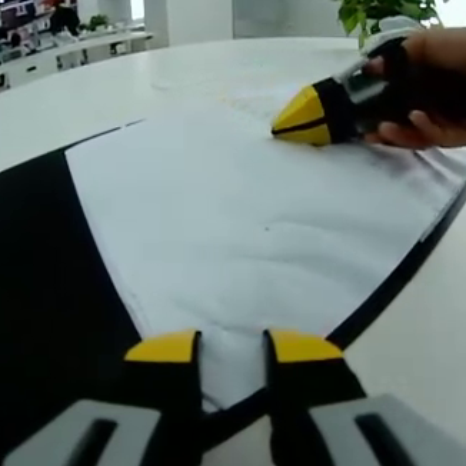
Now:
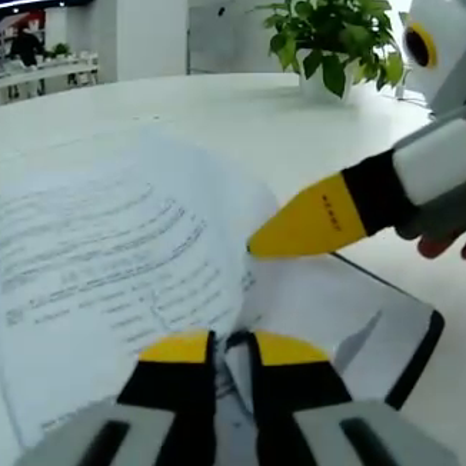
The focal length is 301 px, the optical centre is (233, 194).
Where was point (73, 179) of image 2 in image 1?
[269, 91]
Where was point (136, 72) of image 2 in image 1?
[186, 37]
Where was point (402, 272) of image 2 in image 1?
hidden
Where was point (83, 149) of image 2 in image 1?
[245, 80]
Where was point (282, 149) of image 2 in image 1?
hidden
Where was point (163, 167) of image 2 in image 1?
hidden
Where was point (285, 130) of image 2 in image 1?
hidden
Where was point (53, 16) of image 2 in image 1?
out of view
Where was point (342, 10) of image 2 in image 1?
out of view
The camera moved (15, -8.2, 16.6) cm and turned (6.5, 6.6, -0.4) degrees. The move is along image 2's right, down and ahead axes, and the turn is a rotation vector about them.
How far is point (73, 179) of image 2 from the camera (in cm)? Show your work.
In image 1: (269, 91)
Lens distortion: too large to triangulate
Depth ≈ 24.8 cm
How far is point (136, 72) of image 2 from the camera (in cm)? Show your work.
In image 1: (186, 37)
Lens distortion: too large to triangulate
Depth ≈ 250.6 cm
